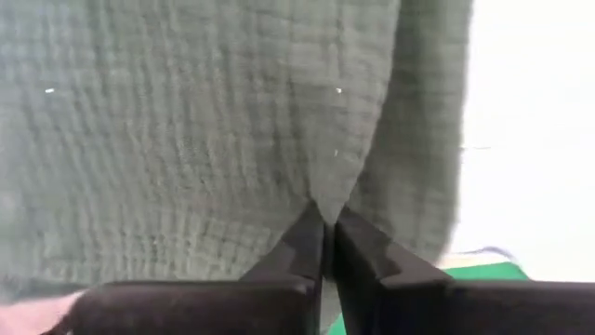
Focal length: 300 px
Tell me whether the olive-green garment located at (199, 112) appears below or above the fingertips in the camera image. above
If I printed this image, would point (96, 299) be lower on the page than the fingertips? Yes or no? yes
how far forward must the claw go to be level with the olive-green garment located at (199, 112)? 0.5 cm
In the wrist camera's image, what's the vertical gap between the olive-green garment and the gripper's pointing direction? 3.8 cm up
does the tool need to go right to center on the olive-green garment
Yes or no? no
